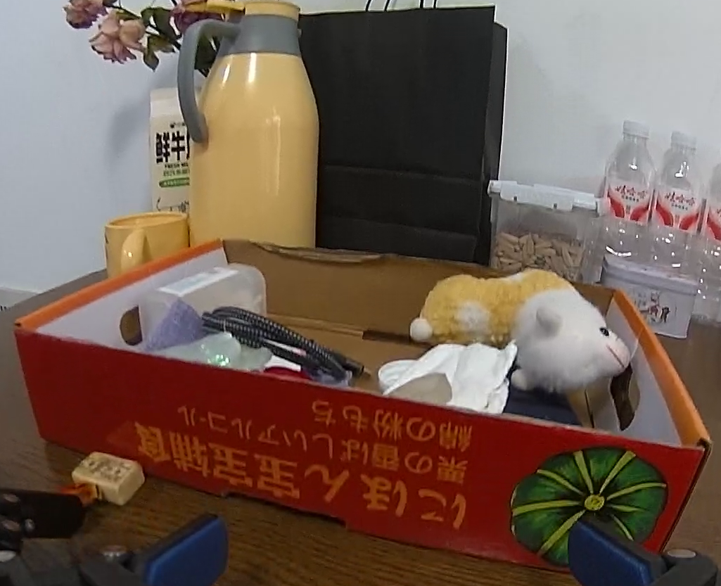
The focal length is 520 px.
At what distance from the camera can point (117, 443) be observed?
230 millimetres

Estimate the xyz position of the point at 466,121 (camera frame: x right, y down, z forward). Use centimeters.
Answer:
(10.9, -18.8, 53.6)

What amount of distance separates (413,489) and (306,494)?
0.047 m

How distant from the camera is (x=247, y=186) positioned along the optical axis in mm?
506

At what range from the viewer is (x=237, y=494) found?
222mm

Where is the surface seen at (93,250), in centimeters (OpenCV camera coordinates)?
(-53.8, -10.7, 96.2)

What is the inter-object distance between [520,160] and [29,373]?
0.581 metres

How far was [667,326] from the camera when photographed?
0.482m

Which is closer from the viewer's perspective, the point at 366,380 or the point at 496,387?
the point at 496,387

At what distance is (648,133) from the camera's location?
0.538 metres

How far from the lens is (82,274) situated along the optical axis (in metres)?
0.992

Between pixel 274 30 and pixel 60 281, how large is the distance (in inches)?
32.26

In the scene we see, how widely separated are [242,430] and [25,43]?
1214 mm

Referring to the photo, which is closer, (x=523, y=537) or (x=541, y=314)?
(x=523, y=537)

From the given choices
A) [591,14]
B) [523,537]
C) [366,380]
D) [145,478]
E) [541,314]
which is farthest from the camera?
[591,14]

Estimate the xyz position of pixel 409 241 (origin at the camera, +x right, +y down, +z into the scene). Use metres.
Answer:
(0.054, -0.059, 0.594)

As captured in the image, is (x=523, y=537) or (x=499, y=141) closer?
(x=523, y=537)

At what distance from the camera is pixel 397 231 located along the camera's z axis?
59.8 cm

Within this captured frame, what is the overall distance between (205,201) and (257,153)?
7.3 centimetres

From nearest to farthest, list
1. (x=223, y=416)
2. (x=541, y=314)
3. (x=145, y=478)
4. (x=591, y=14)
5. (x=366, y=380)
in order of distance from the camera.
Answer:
(x=223, y=416) → (x=145, y=478) → (x=541, y=314) → (x=366, y=380) → (x=591, y=14)

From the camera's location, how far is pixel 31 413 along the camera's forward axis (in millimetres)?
287

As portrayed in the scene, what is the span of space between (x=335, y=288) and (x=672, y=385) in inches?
10.87

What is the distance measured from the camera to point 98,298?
0.978ft
